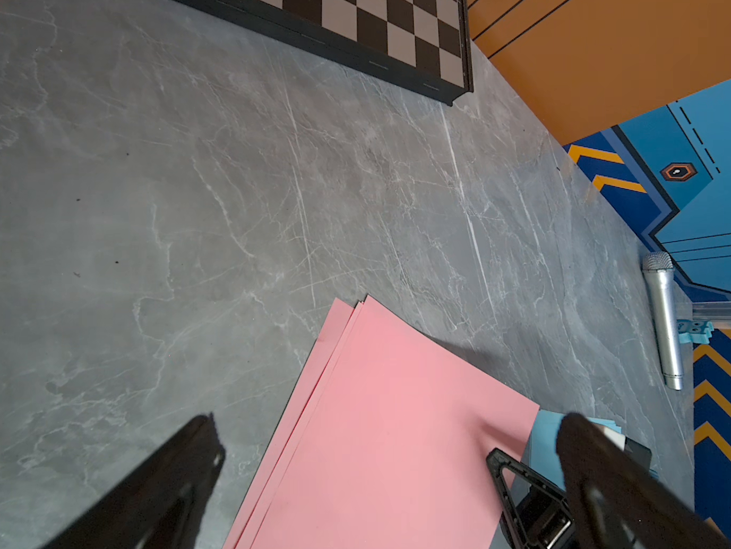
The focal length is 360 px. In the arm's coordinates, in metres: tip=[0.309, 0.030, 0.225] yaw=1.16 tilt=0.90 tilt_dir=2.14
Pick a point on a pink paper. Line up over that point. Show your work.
Pink paper: pixel (385, 488)
Spot straight below the gripper: (227, 365)
Offset right in the image ≈ 0.141 m
Offset up in the image ≈ -0.106 m
Image right, in the arm's axes = (cos(yaw), sin(yaw)) = (cos(1.16), sin(1.16)) = (0.399, 0.917)
Image up, in the arm's axes = (-sin(yaw), cos(yaw)) = (-0.917, 0.399)
Move = offset right × image right + offset up × image up = 0.141 × (0.399, 0.917) + (-0.106) × (-0.917, 0.399) = (0.153, 0.087) m
Goal = tip + move = (0.309, 0.030) + (0.153, 0.087) = (0.462, 0.117) m
Distance to move = √(0.153² + 0.087²) = 0.176 m
Lined up before moving (within 0.02 m)? 0.176 ≥ 0.02, so no
